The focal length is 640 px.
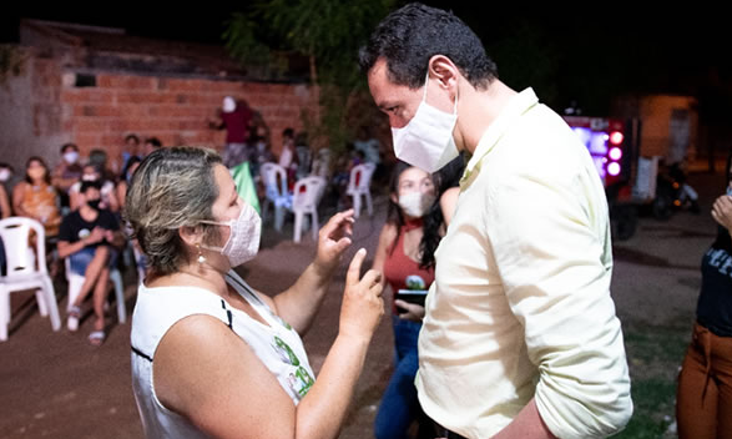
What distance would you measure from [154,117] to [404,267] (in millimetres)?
8706

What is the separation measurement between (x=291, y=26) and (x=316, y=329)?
6.73m

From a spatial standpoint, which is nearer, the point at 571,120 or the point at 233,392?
the point at 233,392

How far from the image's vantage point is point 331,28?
1033 centimetres

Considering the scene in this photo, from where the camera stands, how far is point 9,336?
5.67 meters

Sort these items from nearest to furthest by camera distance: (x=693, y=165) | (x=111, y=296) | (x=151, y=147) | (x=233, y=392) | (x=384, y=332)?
(x=233, y=392)
(x=384, y=332)
(x=111, y=296)
(x=151, y=147)
(x=693, y=165)

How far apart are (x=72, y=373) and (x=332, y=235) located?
355 centimetres

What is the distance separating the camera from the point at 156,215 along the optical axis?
5.56ft

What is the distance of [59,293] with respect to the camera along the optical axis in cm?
696

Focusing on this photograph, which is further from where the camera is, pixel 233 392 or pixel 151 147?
pixel 151 147

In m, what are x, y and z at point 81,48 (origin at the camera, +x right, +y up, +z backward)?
(-4.55, 2.74, -10.31)

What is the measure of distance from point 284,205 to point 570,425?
348 inches

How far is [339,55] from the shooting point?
11129 millimetres

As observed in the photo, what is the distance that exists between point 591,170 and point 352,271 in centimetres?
63

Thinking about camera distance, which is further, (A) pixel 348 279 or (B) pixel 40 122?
(B) pixel 40 122

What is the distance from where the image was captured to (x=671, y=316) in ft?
20.8

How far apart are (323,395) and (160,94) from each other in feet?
33.9

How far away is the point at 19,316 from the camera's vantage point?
6.19m

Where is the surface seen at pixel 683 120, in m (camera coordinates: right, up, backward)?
(10.91, 3.40, -22.16)

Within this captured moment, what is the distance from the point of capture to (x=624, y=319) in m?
6.19

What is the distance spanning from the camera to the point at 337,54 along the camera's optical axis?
11.1m

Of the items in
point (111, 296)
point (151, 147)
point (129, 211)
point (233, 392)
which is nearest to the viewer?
point (233, 392)

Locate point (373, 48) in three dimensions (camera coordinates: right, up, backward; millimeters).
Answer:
(19, 429, -1616)
